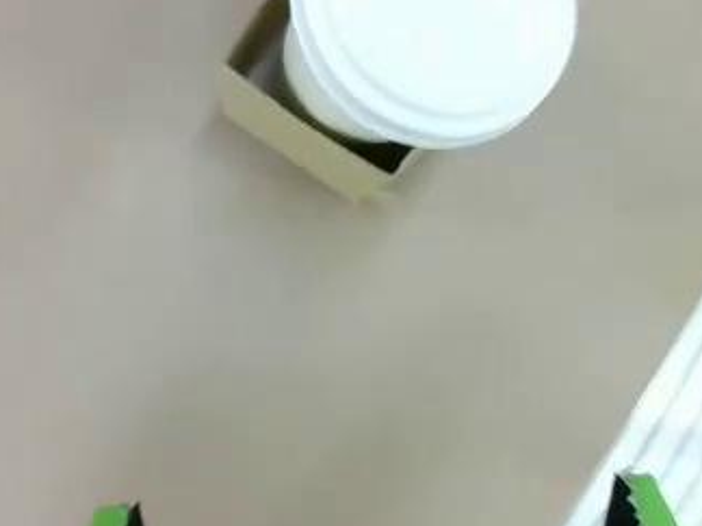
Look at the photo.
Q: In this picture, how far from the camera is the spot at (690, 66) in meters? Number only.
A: 0.439
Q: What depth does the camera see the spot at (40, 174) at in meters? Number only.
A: 0.376
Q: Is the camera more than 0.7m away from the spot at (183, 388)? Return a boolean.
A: false
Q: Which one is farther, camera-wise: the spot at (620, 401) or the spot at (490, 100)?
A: spot at (620, 401)
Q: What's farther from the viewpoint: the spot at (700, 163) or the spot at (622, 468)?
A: spot at (622, 468)
